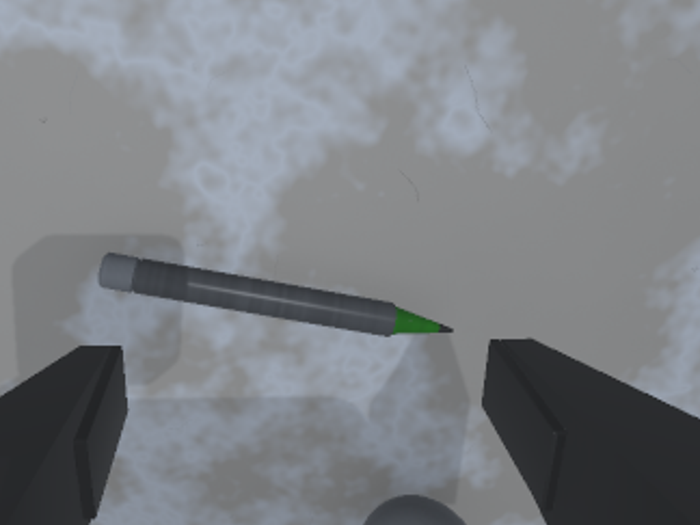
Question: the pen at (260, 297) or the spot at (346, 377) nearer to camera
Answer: The pen at (260, 297)

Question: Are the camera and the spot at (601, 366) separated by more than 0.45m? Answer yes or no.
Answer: No

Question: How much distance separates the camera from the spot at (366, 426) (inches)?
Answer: Approx. 7.4in

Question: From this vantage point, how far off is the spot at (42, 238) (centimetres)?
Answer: Approx. 14.3cm

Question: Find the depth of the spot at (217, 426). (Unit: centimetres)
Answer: Approx. 17.9cm

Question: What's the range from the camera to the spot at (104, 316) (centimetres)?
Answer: Approx. 15.6cm

